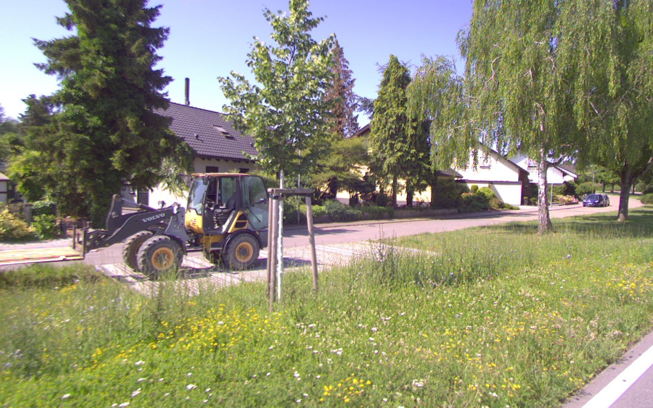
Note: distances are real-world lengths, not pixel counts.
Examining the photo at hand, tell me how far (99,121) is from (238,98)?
45.4 ft

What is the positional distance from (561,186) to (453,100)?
161 ft

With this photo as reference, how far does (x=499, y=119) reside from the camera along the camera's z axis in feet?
59.3

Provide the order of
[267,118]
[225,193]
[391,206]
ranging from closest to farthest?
[267,118] → [225,193] → [391,206]

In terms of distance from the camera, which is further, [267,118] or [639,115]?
[639,115]

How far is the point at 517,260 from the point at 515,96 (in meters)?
10.4

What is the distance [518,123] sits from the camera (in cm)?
1632

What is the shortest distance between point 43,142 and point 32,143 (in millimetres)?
394

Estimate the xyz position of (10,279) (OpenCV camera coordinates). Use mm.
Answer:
(-6378, 1458, 8940)

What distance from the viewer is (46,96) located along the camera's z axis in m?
17.8

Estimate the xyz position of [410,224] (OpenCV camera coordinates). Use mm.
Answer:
(4927, 1159, 25267)

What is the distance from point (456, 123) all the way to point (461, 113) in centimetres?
174

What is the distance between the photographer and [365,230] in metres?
21.9

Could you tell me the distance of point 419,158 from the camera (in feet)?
100

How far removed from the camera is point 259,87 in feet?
18.9

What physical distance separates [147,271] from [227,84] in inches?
220

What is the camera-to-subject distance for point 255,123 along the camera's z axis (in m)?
6.02

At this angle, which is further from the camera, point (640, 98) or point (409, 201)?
point (409, 201)

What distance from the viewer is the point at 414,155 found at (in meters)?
30.3

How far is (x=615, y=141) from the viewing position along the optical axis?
16.1m

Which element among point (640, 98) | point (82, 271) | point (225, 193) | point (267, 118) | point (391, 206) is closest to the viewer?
point (267, 118)

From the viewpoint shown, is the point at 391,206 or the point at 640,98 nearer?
the point at 640,98

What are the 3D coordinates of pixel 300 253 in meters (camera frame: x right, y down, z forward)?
(-0.85, 1.57, 14.45)
